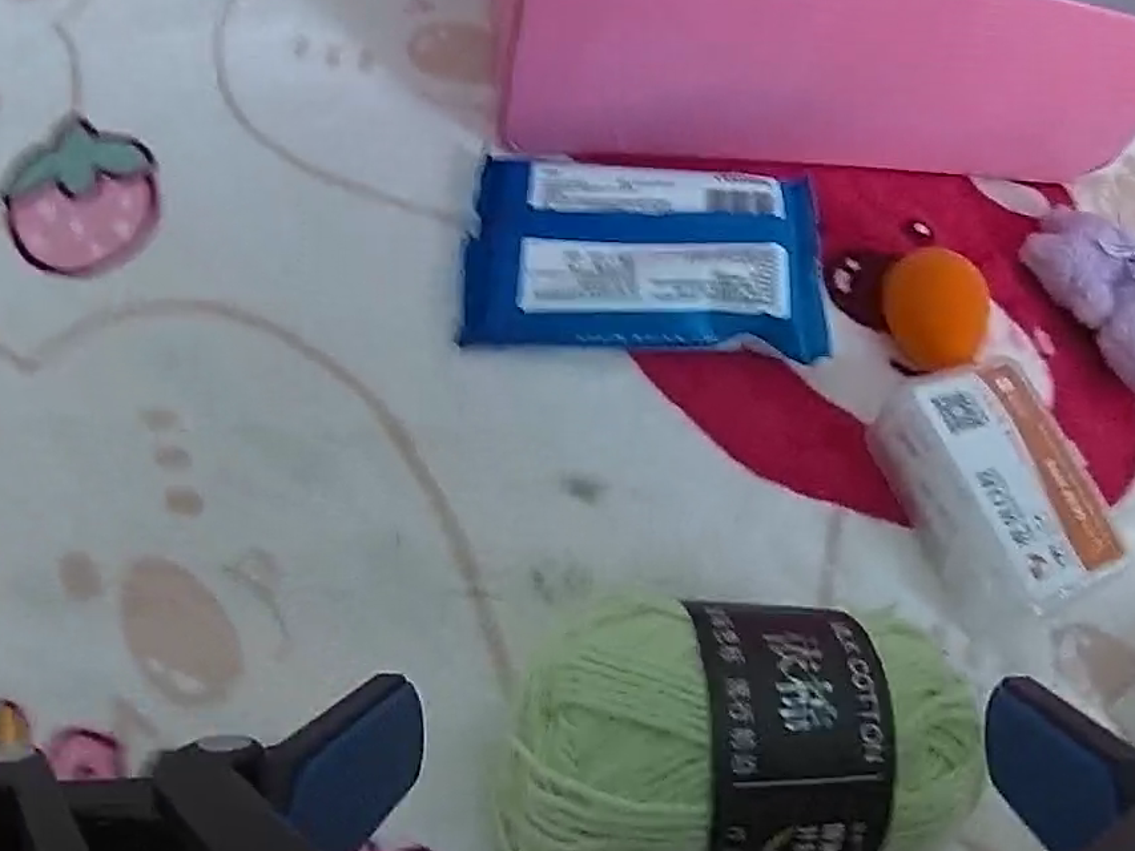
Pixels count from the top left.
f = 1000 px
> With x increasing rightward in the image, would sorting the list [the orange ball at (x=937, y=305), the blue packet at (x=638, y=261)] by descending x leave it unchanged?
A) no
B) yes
B
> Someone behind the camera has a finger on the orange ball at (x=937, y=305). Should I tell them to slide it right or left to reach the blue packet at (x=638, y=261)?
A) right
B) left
B
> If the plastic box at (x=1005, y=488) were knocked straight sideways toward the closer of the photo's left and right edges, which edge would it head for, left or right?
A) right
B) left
A
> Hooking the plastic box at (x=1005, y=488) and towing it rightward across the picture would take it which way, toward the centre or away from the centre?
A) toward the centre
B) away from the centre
B
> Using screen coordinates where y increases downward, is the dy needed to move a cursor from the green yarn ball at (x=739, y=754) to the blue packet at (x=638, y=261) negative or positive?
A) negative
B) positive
A
